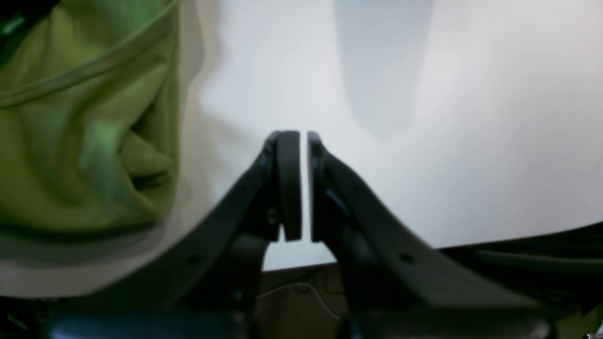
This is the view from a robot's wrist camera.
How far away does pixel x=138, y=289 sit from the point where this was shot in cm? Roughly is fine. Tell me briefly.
5 cm or so.
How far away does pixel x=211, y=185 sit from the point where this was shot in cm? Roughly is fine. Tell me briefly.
18 cm or so.
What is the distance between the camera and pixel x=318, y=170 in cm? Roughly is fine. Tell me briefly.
It's roughly 9 cm from the lens.
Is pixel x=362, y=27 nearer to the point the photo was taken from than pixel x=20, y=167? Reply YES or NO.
NO
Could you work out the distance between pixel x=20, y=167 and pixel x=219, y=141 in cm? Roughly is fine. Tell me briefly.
I get 11 cm.
